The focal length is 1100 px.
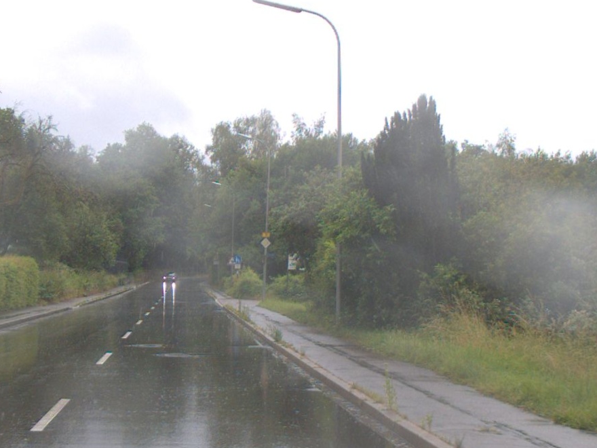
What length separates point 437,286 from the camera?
25.9 metres

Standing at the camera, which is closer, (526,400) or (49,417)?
(49,417)

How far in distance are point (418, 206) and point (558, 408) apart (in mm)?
13568

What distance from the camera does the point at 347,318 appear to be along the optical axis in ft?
99.1

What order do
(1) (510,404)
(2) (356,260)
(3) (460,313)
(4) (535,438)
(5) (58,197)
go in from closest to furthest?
(4) (535,438) < (1) (510,404) < (3) (460,313) < (2) (356,260) < (5) (58,197)

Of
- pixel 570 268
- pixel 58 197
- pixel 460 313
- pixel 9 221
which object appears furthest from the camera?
pixel 58 197

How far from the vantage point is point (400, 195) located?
86.5 feet

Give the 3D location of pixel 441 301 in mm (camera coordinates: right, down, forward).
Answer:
(3318, 1743, 25932)

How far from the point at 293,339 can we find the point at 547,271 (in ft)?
20.1

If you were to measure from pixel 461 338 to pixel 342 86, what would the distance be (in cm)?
1235

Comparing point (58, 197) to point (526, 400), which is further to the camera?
point (58, 197)

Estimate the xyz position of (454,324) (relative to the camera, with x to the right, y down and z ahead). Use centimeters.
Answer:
(317, 196, 2266)

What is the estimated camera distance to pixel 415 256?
2610 centimetres

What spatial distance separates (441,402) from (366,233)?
13.2 meters

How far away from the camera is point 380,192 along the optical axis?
88.2 feet

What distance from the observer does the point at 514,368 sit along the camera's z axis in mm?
15974

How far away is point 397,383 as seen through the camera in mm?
15634

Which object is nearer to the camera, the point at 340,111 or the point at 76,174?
the point at 340,111

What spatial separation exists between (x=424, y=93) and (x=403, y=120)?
3.16ft

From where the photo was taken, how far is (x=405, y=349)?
68.5 feet

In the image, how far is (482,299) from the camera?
25490mm

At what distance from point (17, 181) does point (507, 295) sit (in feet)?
146

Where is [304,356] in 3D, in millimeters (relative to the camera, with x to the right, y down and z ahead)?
(108, 2392, 20865)
